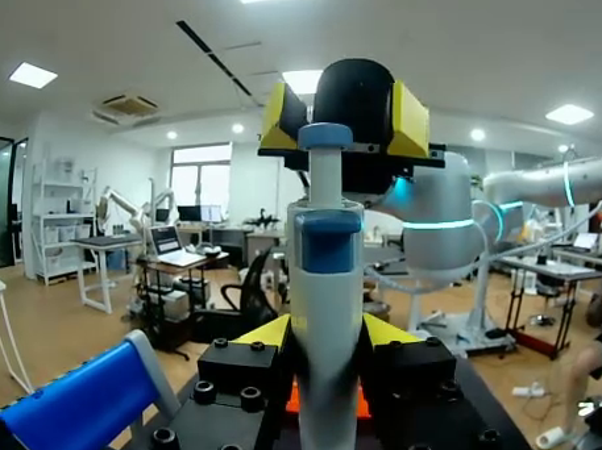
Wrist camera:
**Determine whether the point at [364, 0] is located at a distance greater than 4 metres from the camera. Reply YES or NO.**
NO.

**Could you check which is nearer to the camera, the point at [161, 98] or the point at [544, 91]?**
point at [544, 91]

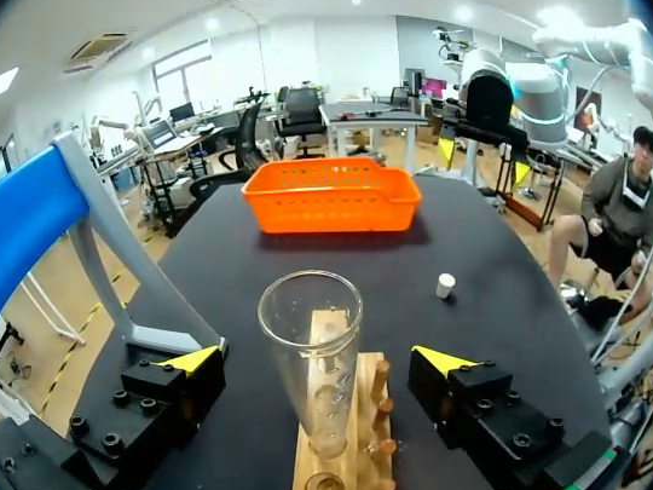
**Determine whether the point at [389, 73] is located at a distance greater than 2 metres from the camera. Reply YES or NO.**
YES.

**Could you check which is nearer to the camera, the point at [178, 161] or the point at [246, 88]?**
point at [178, 161]

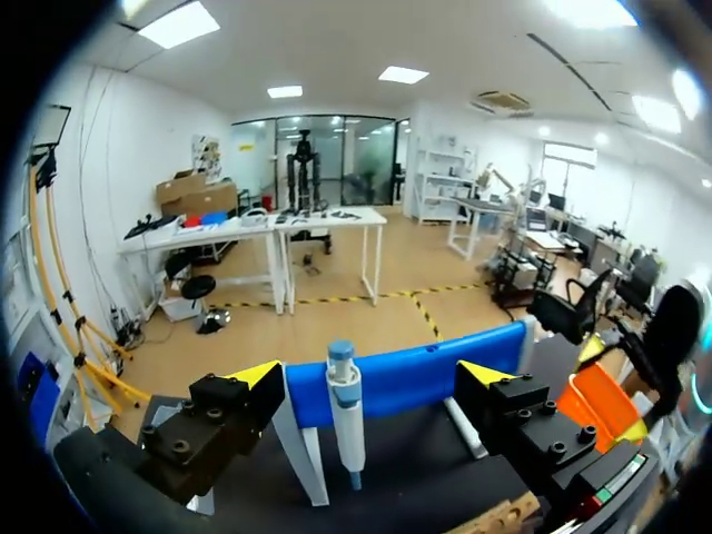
**Determine whether the point at [259, 147] is located at a distance greater than 3 metres from the camera. Reply YES or NO.**
YES.

**Could you check which is nearer to the camera, the point at [414, 415] or the point at [197, 122]?**
point at [414, 415]

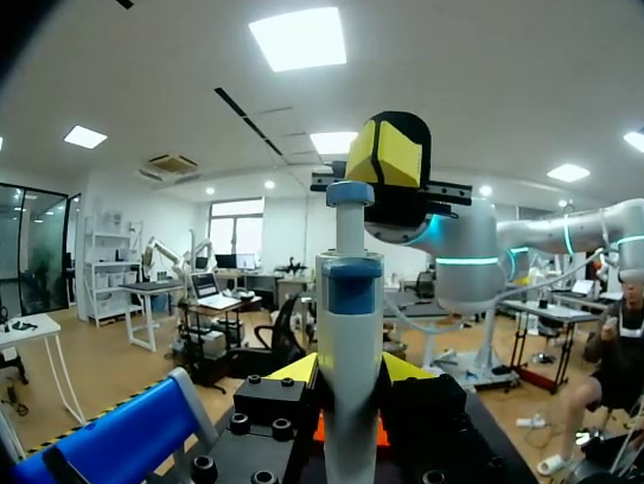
**Determine whether the point at [246, 354] is located at a distance greater than 0.77 metres from the camera. Reply YES or NO.**
YES.

**Could you check which is nearer to the camera, the point at [495, 185] or the point at [185, 294]?**
point at [185, 294]

